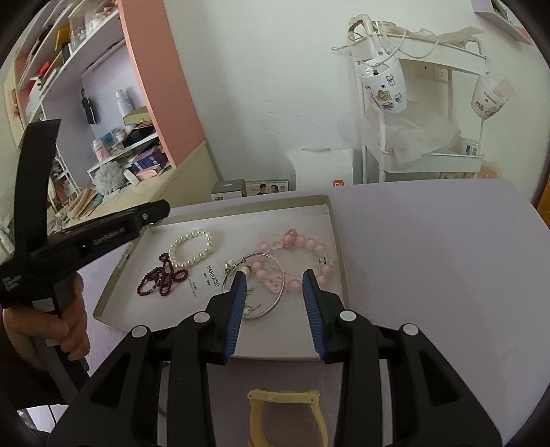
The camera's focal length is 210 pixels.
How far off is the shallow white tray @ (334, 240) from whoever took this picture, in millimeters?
221 millimeters
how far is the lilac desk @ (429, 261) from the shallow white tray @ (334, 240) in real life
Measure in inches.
4 inches
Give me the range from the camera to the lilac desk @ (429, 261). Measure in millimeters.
182 millimeters
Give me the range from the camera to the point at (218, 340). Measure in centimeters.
7 centimeters
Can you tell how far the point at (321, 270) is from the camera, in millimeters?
201 millimeters
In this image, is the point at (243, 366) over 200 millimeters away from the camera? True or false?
false
